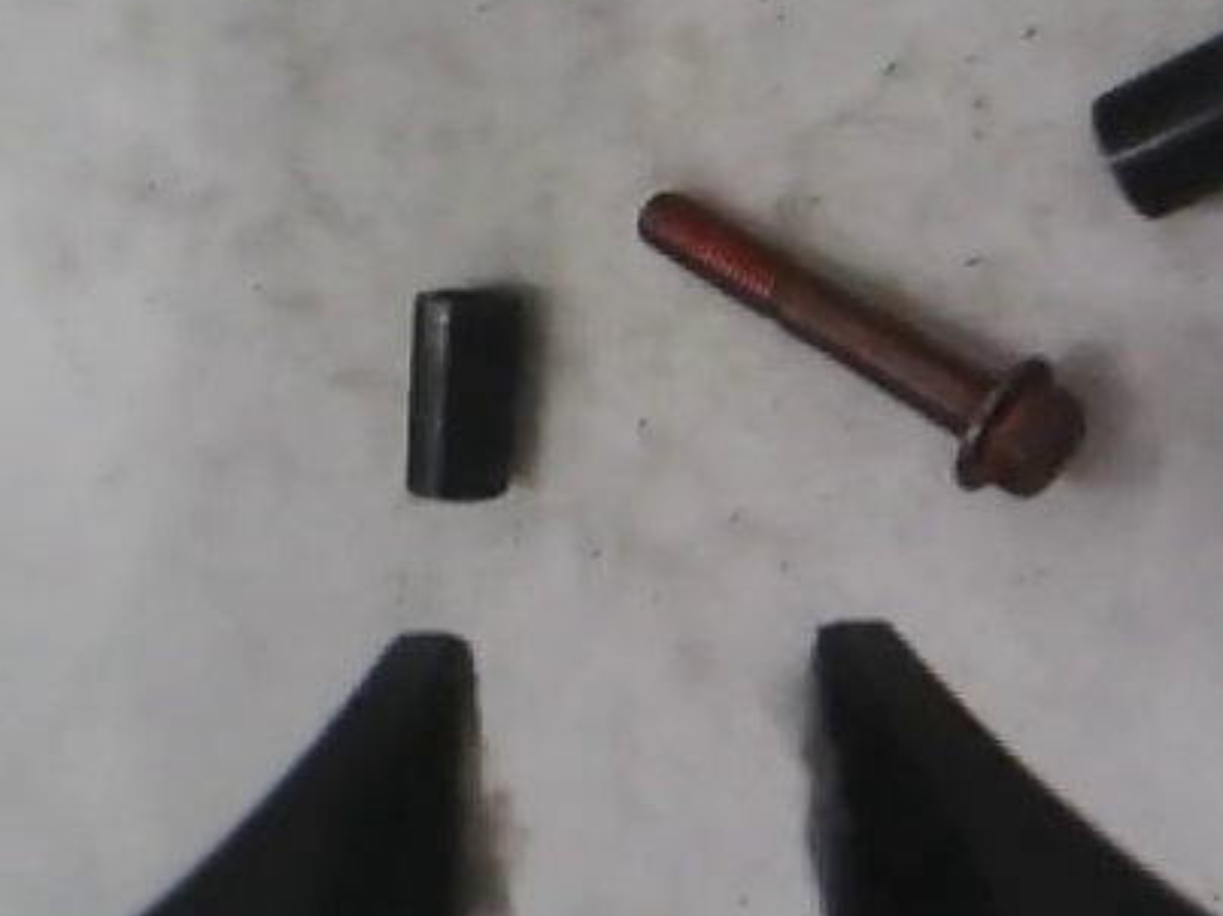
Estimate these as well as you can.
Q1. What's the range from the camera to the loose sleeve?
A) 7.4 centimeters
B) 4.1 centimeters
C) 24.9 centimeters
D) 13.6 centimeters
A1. C) 24.9 centimeters

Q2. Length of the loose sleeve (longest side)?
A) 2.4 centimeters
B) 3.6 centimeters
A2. B) 3.6 centimeters

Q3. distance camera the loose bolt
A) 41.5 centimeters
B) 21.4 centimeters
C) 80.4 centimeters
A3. B) 21.4 centimeters

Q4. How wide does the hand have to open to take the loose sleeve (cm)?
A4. 1.9 centimeters

